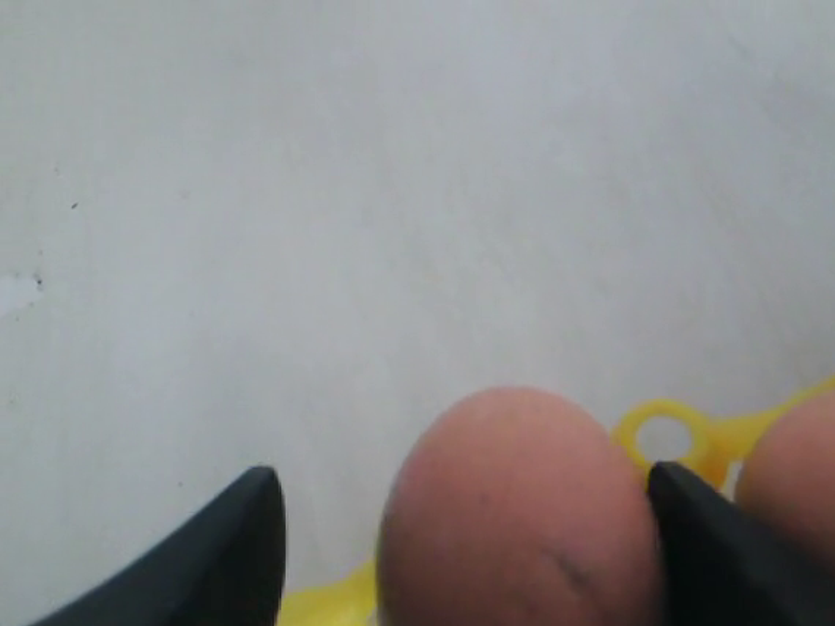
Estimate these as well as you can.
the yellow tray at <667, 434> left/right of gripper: Right
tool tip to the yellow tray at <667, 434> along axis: 52 millimetres
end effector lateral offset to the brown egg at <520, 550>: Right by 7 millimetres
